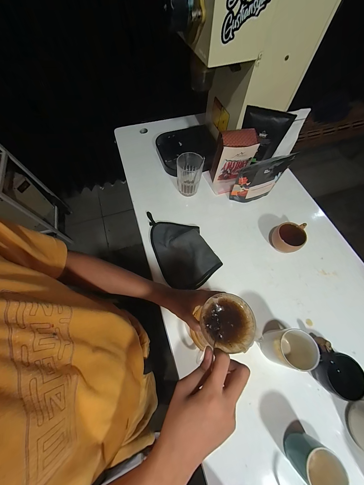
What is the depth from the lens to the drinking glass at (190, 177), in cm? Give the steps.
Edge pixels: (192, 152), (184, 196)
True span parallel to the image plane ~ 14.4 cm
Apparent span = sqrt((192 - 184)**2 + (196 - 152)**2) = 45 px
Focal length ~ 190 px
Depth = focal length * true span / apparent span = 190 * 14.4 / 45 = 60.8 cm
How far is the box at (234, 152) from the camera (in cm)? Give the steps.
Edge pixels: (241, 129), (229, 180)
True span parallel to the image plane ~ 17.4 cm
Apparent span = sqrt((241 - 229)**2 + (180 - 129)**2) = 52 px
Depth = focal length * true span / apparent span = 190 * 17.4 / 52 = 63.6 cm
